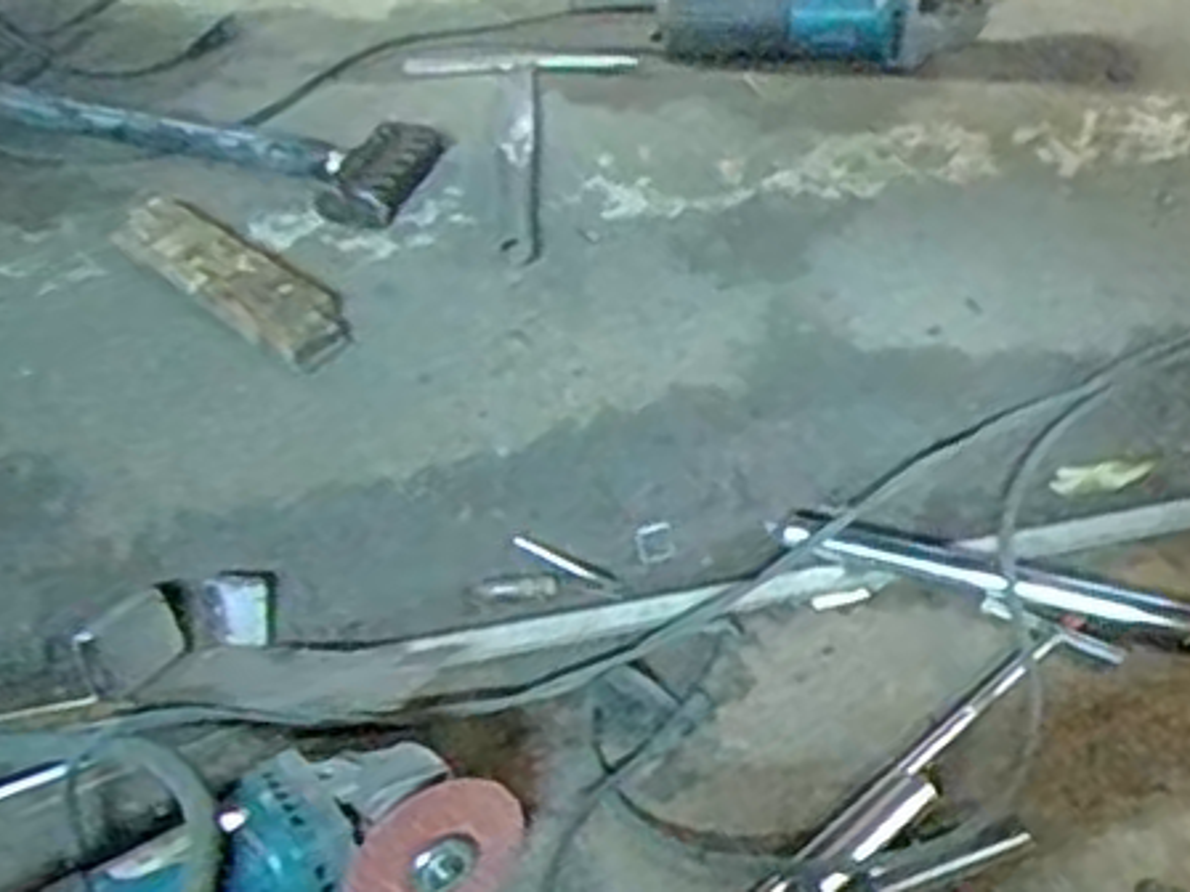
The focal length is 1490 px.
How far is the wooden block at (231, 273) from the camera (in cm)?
89.7
